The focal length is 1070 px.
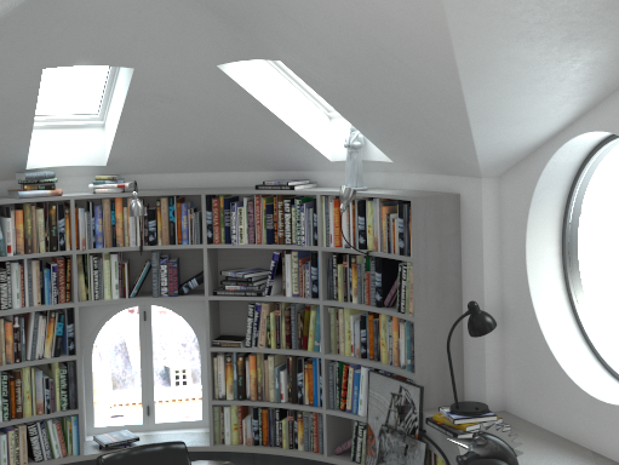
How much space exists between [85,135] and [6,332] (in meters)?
1.51

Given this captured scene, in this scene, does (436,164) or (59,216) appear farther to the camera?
(59,216)

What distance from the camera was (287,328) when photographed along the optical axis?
25.6 ft

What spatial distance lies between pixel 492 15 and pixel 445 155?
7.23ft

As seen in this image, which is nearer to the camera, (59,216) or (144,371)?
(59,216)

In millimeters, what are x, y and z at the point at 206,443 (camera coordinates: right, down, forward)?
(-758, 1556, 8090)

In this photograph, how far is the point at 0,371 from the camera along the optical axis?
773cm

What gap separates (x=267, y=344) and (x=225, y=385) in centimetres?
44

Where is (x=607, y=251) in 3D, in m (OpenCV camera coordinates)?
(6.54, 0.41, 23.43)

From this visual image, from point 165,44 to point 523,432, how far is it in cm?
321

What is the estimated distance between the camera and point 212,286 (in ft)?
26.3

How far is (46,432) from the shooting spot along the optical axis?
7849 mm

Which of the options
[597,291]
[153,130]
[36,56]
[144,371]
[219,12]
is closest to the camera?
[219,12]

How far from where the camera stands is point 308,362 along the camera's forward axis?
7.72m

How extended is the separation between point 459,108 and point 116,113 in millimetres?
2954

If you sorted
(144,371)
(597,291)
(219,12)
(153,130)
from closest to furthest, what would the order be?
1. (219,12)
2. (153,130)
3. (144,371)
4. (597,291)

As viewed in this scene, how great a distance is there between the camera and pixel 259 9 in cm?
562

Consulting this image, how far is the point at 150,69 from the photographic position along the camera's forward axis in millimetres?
6939

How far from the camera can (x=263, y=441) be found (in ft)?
26.2

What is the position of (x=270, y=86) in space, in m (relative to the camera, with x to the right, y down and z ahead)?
(-0.26, -0.98, 7.17)

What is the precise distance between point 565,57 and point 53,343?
445cm

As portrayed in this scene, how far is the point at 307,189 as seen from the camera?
25.1 ft
